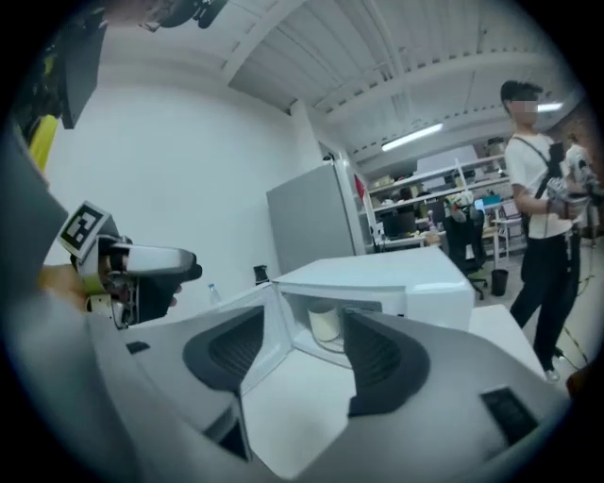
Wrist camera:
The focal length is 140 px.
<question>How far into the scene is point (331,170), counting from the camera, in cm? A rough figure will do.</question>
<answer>It's 69 centimetres away.</answer>
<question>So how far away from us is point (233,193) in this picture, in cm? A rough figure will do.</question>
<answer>88 centimetres.</answer>
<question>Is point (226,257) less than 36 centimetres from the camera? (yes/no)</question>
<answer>No.</answer>
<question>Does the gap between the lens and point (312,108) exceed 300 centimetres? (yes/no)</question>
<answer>No.</answer>
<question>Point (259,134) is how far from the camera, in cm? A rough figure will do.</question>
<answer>Estimated at 112 centimetres.</answer>
